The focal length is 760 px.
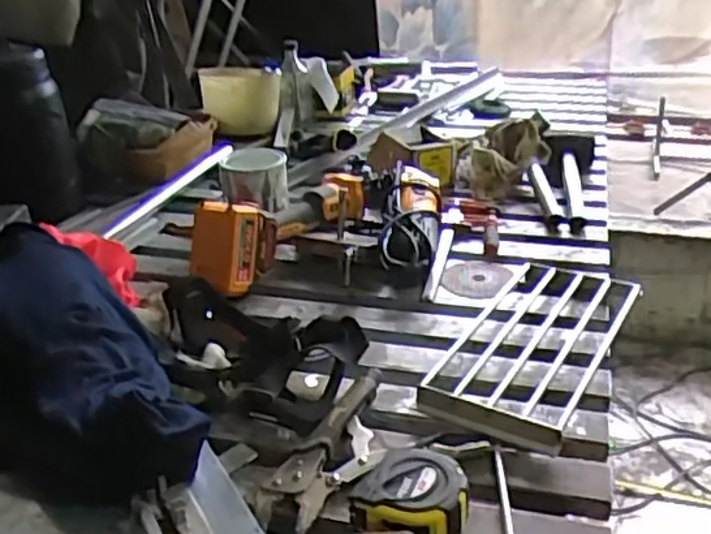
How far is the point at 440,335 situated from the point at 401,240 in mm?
152

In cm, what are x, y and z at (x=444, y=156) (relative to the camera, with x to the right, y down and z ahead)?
(14.8, -18.3, 127.0)

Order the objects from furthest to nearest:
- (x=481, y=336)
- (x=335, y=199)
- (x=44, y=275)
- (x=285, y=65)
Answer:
1. (x=285, y=65)
2. (x=335, y=199)
3. (x=481, y=336)
4. (x=44, y=275)

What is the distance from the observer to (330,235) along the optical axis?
3.497 ft

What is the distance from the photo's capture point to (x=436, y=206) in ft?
3.664

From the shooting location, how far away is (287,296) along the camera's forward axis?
100.3 cm

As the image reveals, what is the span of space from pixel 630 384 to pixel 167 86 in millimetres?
1533

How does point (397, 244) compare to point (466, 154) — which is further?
point (466, 154)

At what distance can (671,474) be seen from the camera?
6.094 ft

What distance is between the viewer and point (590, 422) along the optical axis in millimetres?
752

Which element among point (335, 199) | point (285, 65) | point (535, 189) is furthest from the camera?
point (285, 65)

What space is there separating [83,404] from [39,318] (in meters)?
0.117

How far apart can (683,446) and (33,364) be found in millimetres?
1735

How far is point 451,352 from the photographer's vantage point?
0.858 metres

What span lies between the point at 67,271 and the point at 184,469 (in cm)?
27.2

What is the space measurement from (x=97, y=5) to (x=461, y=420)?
107.9 cm

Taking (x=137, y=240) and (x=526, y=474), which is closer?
(x=526, y=474)

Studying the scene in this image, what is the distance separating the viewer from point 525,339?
0.885 meters

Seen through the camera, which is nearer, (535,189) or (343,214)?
(343,214)

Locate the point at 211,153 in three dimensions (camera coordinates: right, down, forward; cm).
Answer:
(-25.4, -20.1, 135.5)

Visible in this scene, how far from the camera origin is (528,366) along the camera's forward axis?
0.825 meters

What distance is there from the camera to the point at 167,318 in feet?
2.960

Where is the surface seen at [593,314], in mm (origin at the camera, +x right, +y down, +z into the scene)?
(285, 57, 911)
